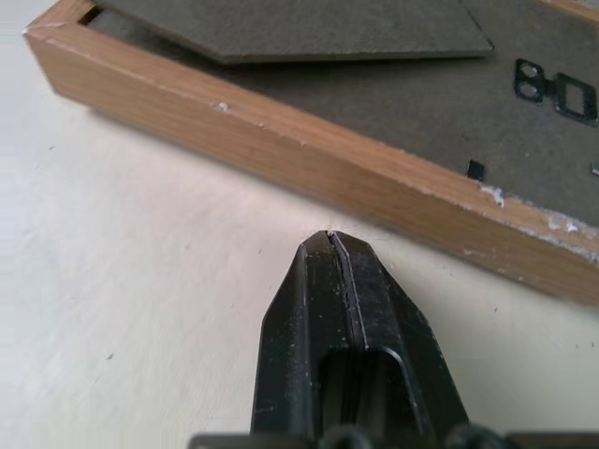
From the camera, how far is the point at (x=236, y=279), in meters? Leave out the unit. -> 0.100
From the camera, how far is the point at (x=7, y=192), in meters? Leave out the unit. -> 0.101
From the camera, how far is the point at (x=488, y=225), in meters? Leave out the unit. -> 0.093
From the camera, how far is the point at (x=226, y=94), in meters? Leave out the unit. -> 0.090
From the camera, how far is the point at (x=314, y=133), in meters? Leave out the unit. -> 0.090
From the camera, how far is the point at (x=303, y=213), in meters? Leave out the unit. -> 0.109
